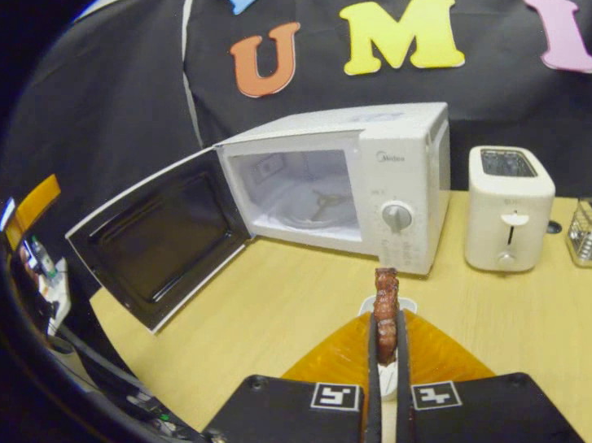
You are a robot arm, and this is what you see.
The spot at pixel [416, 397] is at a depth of 5cm.
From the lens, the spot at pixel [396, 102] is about 62cm away.
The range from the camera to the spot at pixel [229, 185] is 53cm.
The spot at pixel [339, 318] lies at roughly 34cm from the camera.
